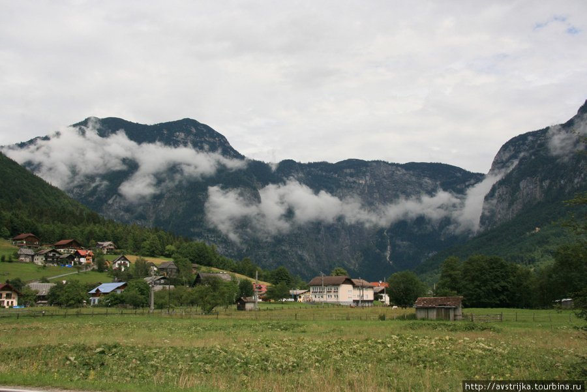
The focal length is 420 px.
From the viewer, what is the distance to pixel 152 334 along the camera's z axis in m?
35.7

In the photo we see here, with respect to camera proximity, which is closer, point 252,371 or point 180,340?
point 252,371

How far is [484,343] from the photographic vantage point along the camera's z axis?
2644 centimetres

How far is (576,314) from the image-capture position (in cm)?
1429

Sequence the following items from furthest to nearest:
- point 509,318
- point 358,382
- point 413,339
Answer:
point 509,318 > point 413,339 > point 358,382

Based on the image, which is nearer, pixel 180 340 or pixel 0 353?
pixel 0 353

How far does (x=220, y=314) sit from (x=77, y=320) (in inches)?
982

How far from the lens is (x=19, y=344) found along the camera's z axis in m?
28.2

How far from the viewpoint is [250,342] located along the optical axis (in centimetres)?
2919

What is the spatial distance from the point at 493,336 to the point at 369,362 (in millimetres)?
16383

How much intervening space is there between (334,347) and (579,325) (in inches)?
1106

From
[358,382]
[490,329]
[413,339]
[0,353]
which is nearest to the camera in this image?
[358,382]

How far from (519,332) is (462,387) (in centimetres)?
2305

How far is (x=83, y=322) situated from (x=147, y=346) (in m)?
30.6

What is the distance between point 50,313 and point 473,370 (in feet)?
223

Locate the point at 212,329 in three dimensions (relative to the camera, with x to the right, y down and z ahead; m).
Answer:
(-8.21, 13.52, 42.19)

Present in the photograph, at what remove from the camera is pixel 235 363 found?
20.2m

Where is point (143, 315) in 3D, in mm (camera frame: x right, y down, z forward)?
(-24349, 19331, 67562)

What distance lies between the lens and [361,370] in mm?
18484

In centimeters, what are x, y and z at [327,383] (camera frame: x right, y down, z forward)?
(131, 719, 1597)

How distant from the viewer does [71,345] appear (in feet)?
83.5

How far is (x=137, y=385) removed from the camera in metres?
15.7

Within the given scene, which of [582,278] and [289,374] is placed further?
[582,278]
